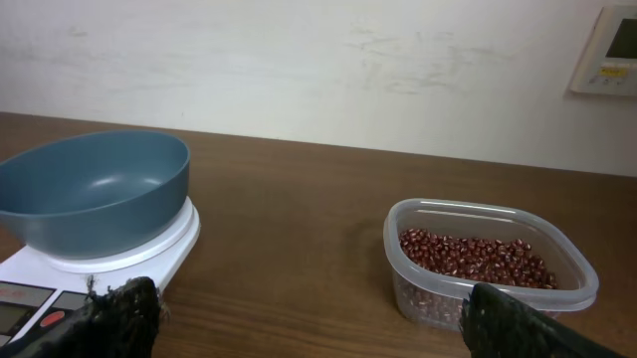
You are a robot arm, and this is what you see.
- To reach the bowl seen at 94,188, which vertical direction in the picture must the scale seen at 43,279 travel?
= up
- is the robot hand on the right or left of the scale seen at 43,279 in this shot?
= right
- Can you say whether the gripper must move left to come in line with the bowl seen at 94,188, which is not moving?
= Yes
- Quick check: if the gripper pushes 7 centimeters straight ahead, do the fingertips go beyond the scale seen at 43,279?
= No
